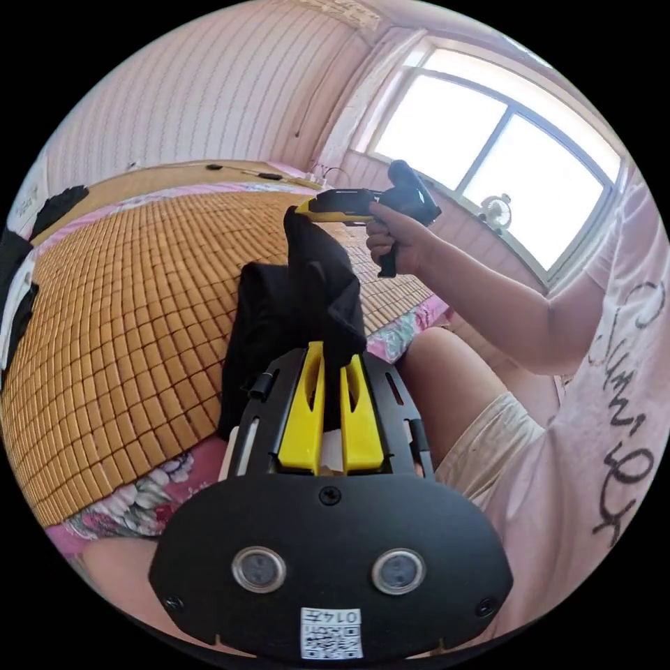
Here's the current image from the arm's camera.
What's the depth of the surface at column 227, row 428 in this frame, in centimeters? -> Around 22.1 centimeters.
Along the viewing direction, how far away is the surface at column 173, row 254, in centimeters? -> Around 35.1 centimeters.
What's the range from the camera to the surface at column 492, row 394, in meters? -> Around 0.301 meters.
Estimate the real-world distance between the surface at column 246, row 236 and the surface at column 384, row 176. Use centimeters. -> Around 188.6 centimeters.
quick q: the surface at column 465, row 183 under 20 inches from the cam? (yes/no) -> No.
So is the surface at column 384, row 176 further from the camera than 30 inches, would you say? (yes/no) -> Yes.
